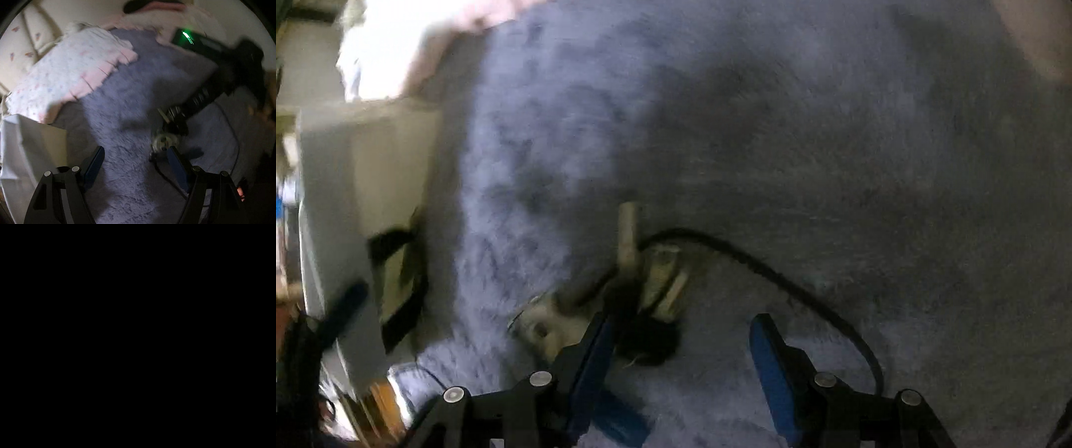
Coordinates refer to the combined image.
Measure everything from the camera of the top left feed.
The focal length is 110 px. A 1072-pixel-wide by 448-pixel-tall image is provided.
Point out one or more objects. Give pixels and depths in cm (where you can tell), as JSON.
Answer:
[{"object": "floral quilt", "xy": [69, 69], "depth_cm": 24.8}, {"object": "white box", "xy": [26, 146]}]

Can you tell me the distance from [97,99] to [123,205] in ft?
0.804

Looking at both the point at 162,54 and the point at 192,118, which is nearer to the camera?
the point at 192,118

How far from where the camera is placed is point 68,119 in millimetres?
245

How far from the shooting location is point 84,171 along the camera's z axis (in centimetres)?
6.9

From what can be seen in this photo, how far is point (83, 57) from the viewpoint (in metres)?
0.249

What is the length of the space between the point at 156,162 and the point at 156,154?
14 millimetres

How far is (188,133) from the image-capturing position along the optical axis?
18.7 centimetres

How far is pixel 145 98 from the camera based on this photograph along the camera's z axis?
231mm

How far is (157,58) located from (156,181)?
320 millimetres

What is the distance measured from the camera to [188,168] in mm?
71

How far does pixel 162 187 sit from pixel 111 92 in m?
0.237

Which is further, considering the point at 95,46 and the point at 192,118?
the point at 95,46

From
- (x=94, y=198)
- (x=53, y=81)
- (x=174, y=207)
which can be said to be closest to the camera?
(x=174, y=207)

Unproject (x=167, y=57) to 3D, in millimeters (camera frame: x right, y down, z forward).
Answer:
(97, -193, 278)

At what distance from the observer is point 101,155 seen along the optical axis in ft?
0.327

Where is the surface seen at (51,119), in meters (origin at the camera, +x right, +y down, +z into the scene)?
(-0.261, 0.000, 0.249)

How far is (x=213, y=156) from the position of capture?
159 millimetres
